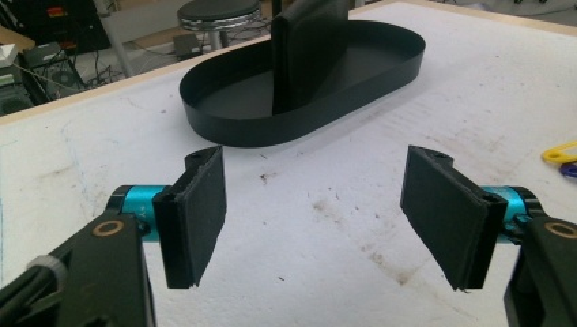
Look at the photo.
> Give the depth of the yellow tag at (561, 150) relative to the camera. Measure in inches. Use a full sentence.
The z-distance from the camera to the yellow tag at (561, 150) is 9.0 inches.
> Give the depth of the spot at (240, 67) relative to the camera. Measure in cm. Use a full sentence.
Relative to the camera, the spot at (240, 67) sits at a depth of 36.2 centimetres.
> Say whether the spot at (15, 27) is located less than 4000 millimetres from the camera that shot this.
yep
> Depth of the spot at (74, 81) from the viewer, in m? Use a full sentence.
The spot at (74, 81) has a depth from the camera of 1.366 metres.
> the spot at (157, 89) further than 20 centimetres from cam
yep
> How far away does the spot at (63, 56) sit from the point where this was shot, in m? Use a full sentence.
The distance between the lens and the spot at (63, 56) is 1.341 metres.
